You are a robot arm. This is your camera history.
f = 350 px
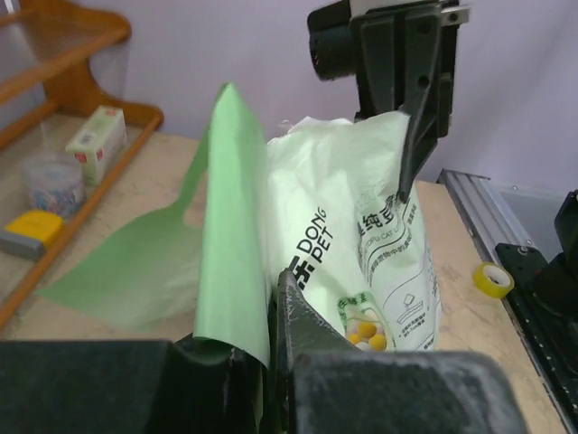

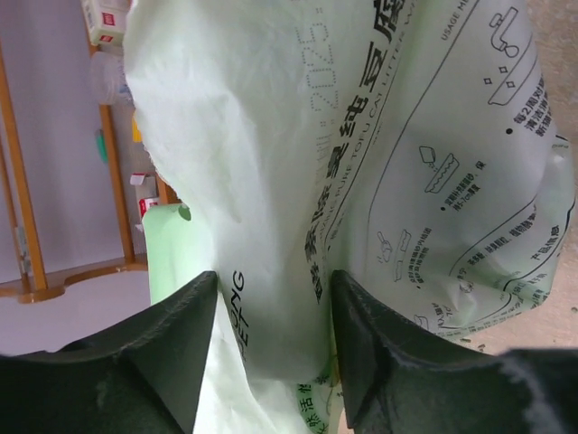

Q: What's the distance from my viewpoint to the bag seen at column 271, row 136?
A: Roughly 8.6 centimetres
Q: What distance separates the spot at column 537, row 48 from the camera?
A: Roughly 16.8 centimetres
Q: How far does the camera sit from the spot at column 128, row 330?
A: Roughly 8.5 centimetres
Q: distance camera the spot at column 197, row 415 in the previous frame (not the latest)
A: Roughly 4.6 centimetres
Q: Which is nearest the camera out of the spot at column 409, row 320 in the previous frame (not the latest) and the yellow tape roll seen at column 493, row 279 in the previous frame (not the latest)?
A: The spot at column 409, row 320 in the previous frame (not the latest)
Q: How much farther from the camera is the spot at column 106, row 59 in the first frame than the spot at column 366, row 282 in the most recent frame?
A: 40.8 centimetres
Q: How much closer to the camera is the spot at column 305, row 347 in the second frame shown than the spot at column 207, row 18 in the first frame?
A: 39.4 centimetres
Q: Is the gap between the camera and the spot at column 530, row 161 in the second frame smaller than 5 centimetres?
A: No
